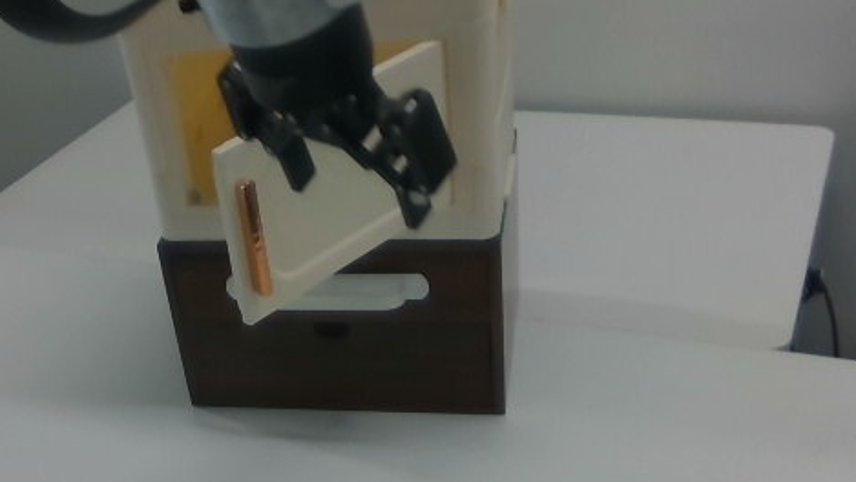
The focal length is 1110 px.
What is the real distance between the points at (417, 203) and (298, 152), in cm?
9.7
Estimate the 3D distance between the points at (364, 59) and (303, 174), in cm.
14.2
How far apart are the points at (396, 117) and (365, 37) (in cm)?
4.7
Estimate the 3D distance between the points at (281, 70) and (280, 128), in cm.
8.6
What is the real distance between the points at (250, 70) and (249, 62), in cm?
0.6
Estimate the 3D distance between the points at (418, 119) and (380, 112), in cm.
2.3
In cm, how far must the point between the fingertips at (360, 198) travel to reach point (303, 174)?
4.4
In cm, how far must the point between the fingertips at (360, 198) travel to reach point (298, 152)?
5.1
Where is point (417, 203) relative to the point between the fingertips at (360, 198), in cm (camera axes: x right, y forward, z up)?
3.1, -4.9, -1.0
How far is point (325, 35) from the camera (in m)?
0.57
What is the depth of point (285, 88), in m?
0.60
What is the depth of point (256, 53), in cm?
58.4
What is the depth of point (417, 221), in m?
0.69
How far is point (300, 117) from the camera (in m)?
0.65
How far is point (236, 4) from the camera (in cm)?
54.7
